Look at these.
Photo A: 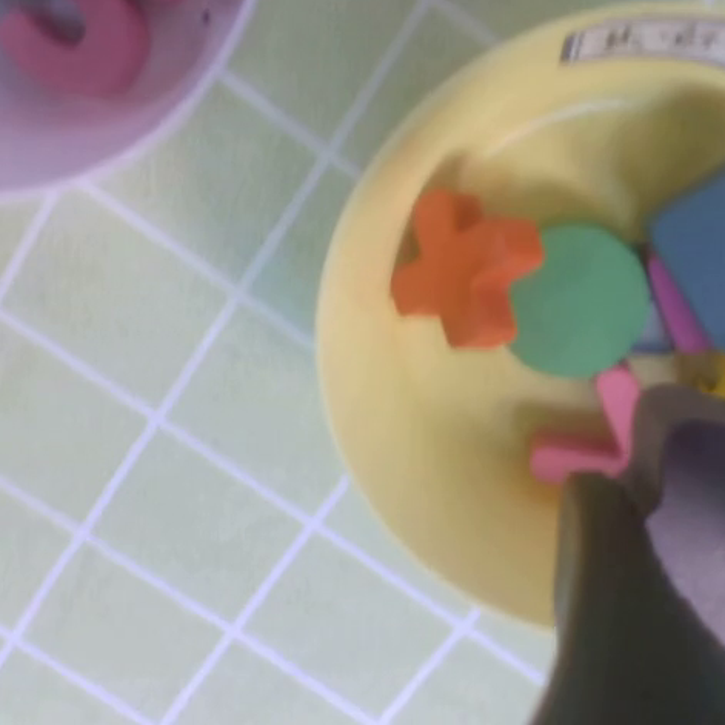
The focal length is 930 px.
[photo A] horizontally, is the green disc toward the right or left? right
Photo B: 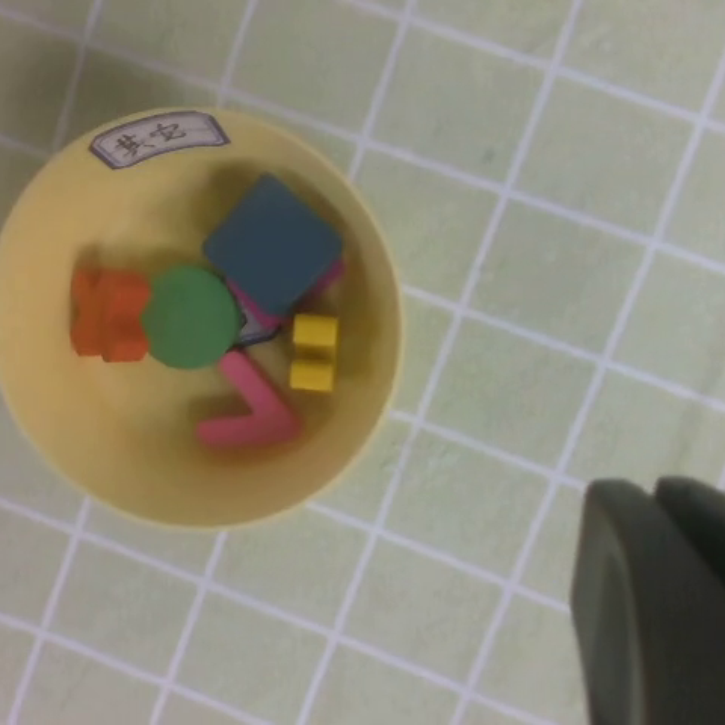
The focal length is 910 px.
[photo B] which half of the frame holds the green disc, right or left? left
